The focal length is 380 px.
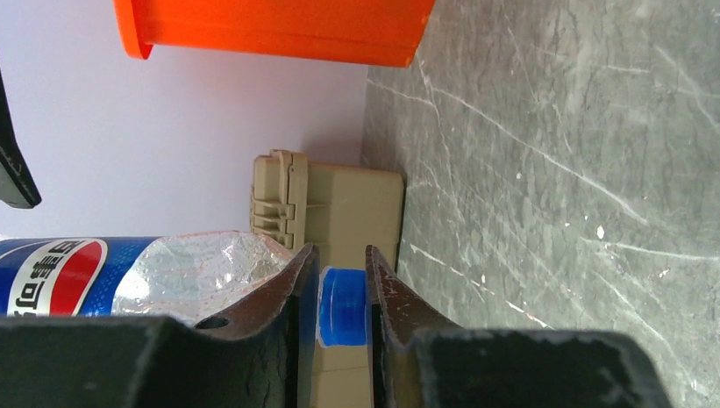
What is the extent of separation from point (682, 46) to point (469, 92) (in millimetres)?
216

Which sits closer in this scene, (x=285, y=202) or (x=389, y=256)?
(x=285, y=202)

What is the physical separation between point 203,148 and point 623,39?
66.5 cm

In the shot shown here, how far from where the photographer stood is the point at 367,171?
542 millimetres

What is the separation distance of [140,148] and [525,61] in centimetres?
65.4

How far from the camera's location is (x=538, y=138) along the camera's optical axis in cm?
31.7

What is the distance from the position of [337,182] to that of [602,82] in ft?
1.098

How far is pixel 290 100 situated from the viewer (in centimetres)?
74.6

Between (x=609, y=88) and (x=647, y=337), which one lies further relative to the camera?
(x=609, y=88)

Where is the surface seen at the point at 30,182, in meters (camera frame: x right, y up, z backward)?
(-0.146, 0.009, -0.166)

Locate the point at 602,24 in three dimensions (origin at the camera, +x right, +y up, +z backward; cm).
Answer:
(17.1, 12.6, -26.3)

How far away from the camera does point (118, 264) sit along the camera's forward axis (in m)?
0.149

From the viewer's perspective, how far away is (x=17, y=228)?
0.657m

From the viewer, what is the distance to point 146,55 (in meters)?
0.474

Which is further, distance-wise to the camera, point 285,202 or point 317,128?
point 317,128

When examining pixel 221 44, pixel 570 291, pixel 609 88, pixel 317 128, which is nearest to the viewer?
pixel 609 88

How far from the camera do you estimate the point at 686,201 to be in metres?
0.209

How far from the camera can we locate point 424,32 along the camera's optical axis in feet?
1.732

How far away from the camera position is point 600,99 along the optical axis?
0.263 m

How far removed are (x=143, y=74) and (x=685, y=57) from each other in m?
0.748

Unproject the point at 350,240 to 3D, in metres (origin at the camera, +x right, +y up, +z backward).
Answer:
(-0.014, -0.053, -0.547)

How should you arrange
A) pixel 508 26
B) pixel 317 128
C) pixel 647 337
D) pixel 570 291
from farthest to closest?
1. pixel 317 128
2. pixel 508 26
3. pixel 570 291
4. pixel 647 337

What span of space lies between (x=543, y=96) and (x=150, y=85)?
65.4cm
